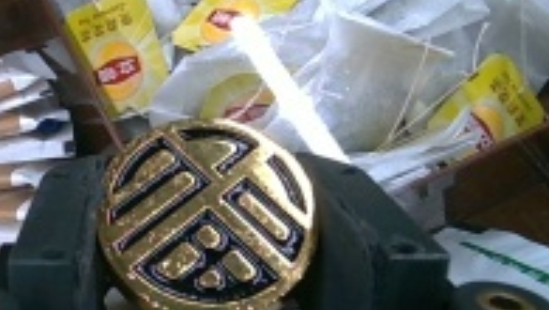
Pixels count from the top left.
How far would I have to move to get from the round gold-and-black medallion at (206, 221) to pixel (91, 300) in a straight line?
It's about 2.0 cm.
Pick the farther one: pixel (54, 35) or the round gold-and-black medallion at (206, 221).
Pixel (54, 35) is more distant.
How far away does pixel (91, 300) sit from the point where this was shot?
7.4 cm from the camera.
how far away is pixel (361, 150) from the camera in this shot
The camera is 15.2 cm from pixel (361, 150).
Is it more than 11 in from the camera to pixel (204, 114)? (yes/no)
No
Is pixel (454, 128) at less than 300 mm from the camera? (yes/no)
Yes
